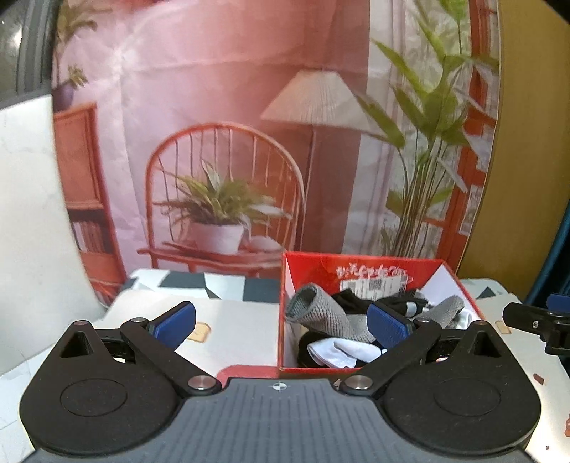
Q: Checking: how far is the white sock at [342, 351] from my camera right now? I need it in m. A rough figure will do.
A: 0.29m
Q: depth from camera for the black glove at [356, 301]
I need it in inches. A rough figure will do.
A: 14in
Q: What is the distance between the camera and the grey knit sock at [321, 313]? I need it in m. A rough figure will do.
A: 0.29m
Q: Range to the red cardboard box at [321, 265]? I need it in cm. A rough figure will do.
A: 44cm
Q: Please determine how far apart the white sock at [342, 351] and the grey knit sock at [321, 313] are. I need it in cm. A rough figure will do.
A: 5cm
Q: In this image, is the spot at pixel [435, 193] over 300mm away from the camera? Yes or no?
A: yes
